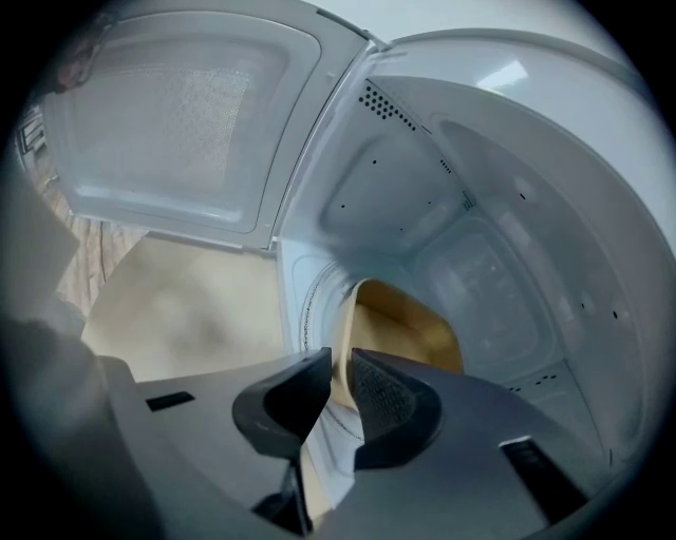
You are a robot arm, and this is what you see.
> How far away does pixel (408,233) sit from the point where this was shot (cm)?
27 cm
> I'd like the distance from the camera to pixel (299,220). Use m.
0.18 m
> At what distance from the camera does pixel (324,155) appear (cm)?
12 cm
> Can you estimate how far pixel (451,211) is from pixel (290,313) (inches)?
11 in
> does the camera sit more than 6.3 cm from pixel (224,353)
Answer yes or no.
yes
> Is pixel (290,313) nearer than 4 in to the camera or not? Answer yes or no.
no
